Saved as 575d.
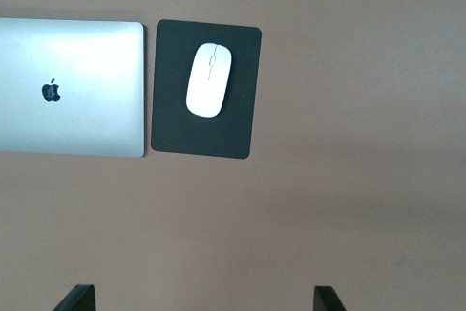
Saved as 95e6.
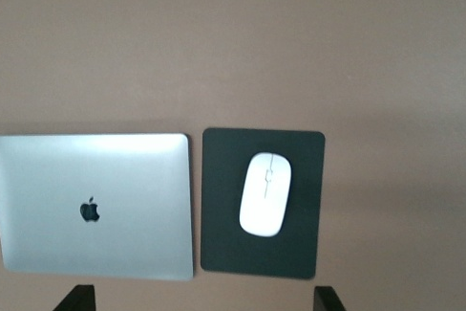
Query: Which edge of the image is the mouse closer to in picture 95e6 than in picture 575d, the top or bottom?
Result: bottom
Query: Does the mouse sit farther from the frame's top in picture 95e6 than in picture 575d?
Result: yes
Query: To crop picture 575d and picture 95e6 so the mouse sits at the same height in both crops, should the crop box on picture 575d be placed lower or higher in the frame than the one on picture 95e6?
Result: higher
